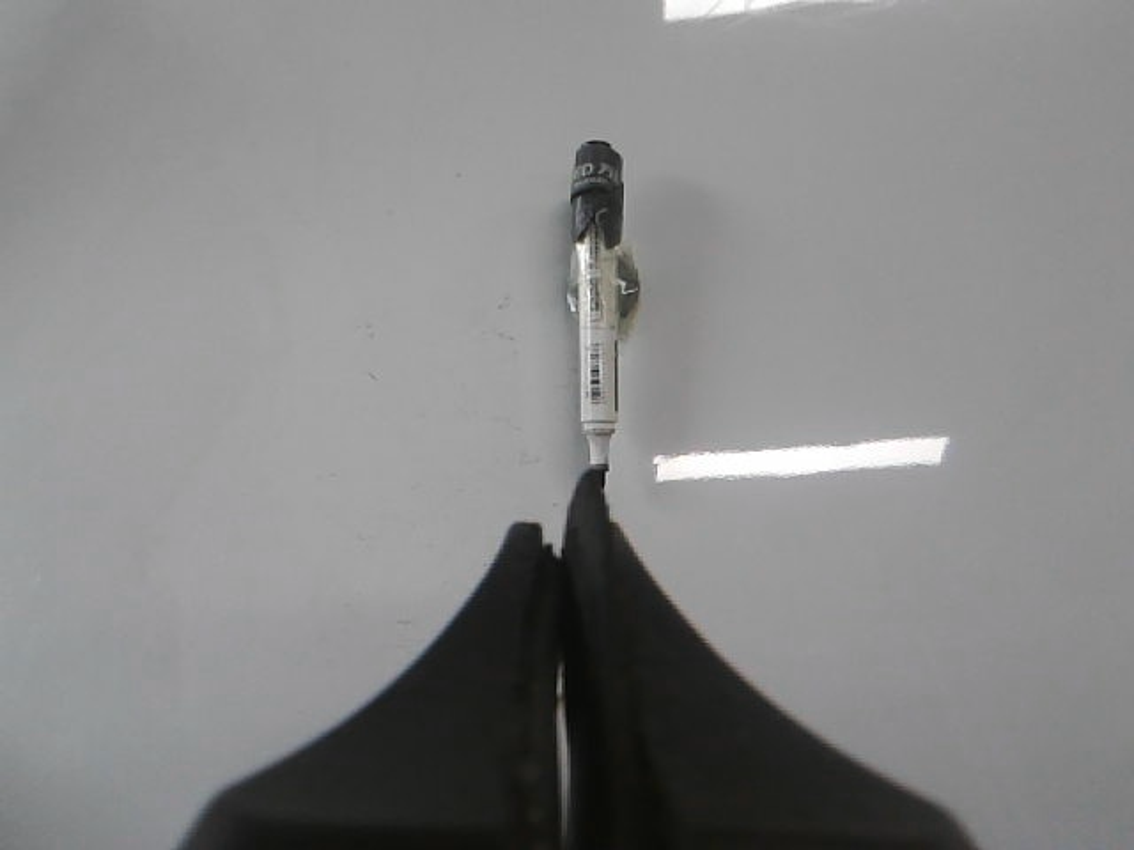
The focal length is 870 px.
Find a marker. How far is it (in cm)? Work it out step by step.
Location: (596, 177)
Edges: (597, 142), (597, 468)
Apparent size = 468 - 142 = 326 px
Physical size ≈ 12.8 cm
Distance from the camera = focal length · physical size / apparent size = 870 · 12.8 / 326 = 34.2 cm
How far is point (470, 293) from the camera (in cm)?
36.3
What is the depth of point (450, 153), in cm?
37.4
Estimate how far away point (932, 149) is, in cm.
36.8
